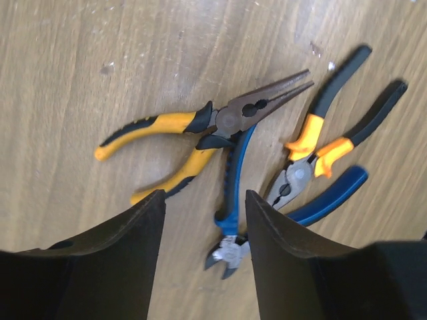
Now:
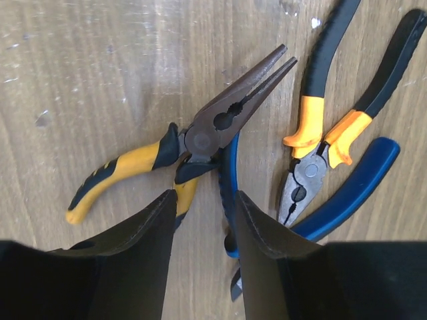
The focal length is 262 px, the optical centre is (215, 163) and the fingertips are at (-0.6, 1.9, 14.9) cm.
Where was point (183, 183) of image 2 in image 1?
[202, 150]
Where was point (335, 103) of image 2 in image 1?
[330, 129]
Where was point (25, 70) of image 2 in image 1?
[111, 28]
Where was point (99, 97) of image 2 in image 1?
[158, 66]
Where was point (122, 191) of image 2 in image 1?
[146, 147]
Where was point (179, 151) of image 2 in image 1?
[208, 123]
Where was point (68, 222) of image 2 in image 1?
[93, 157]
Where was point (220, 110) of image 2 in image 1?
[250, 101]
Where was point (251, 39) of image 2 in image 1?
[283, 62]
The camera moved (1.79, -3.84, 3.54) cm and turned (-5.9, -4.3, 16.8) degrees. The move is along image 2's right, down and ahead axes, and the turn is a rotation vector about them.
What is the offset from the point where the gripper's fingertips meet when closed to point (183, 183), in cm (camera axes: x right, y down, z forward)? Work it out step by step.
Match in image 1: (202, 150)
Lens distortion: small
Without the rotation = (202, 150) rotated by (5.9, 4.3, -16.8) degrees = (214, 125)
Disparity in y = 125 - 183 = -58 px
Pixels from centre = 125 - 163 = -38 px
Depth = (focal length * move down - pixels from centre * move ahead) / disparity = (262 * (-3.84) - (-38) * 3.54) / (-58) = (-1006.08 - (-134.52)) / (-58) = -871.56 / (-58) = 15.0 cm
Right of the camera = (x - centre x) * depth / focal length = (183 - 215) * 15.0 / 262 = -1.8 cm
Down from the camera = (y - centre y) * depth / focal length = (183 - 163) * 15.0 / 262 = 1.1 cm
From the fingertips = (right, down, depth) - fingertips = (-1.8, 1.1, 15.0) - (-0.6, 1.9, 14.9) = (-1.2, -0.8, 0.1) cm
Is that point where the fingertips would close? maybe
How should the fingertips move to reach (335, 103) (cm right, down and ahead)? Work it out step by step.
Match in image 1: (330, 129)
Lens distortion: small
Without the rotation = (330, 129) rotated by (5.9, 4.3, -16.8) degrees = (337, 63)
Disparity in y = 63 - 103 = -40 px
Pixels from centre = 63 - 163 = -100 px
Depth = (focal length * move down - pixels from centre * move ahead) / disparity = (262 * (-3.84) - (-100) * 3.54) / (-40) = (-1006.08 - (-354)) / (-40) = -652.08 / (-40) = 16.3 cm
Right of the camera = (x - centre x) * depth / focal length = (335 - 215) * 16.3 / 262 = 7.5 cm
Down from the camera = (y - centre y) * depth / focal length = (103 - 163) * 16.3 / 262 = -3.7 cm
From the fingertips = (right, down, depth) - fingertips = (7.5, -3.7, 16.3) - (-0.6, 1.9, 14.9) = (8.1, -5.6, 1.4) cm
Is that point where the fingertips would close? no
